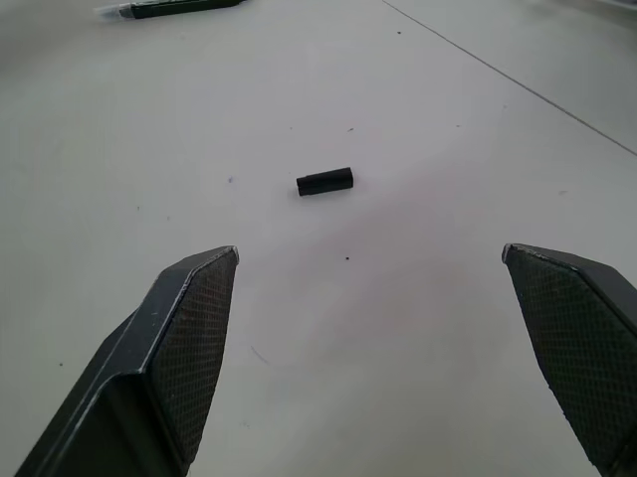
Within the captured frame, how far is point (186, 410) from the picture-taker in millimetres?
67

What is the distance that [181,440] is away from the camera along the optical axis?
6.6 centimetres

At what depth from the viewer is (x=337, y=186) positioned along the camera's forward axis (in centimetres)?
22.8

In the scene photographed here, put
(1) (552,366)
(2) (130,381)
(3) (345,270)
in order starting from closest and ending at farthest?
(2) (130,381) < (1) (552,366) < (3) (345,270)

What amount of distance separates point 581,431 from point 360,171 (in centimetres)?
18.5

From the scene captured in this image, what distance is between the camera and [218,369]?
85 millimetres

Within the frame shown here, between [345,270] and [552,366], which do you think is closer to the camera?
[552,366]

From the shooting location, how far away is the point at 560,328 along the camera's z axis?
3.09 inches

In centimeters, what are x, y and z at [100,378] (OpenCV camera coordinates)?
(-3.1, 2.0, 5.6)

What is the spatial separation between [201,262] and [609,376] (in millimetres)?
76

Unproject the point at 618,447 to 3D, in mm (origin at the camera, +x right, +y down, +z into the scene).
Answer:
(50, 34, 64)

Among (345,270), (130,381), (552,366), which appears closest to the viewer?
(130,381)

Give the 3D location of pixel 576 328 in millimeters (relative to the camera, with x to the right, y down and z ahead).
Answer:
(50, 17, 73)

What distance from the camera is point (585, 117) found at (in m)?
0.26

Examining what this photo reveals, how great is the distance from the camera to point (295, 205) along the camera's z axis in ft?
0.73

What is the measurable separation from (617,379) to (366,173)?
18.6 cm

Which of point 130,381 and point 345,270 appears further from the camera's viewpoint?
point 345,270

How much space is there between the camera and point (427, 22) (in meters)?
0.33

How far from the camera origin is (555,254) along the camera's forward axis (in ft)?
0.28

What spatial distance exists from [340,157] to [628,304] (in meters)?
0.19

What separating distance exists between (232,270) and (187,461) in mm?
44

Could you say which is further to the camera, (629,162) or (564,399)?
(629,162)
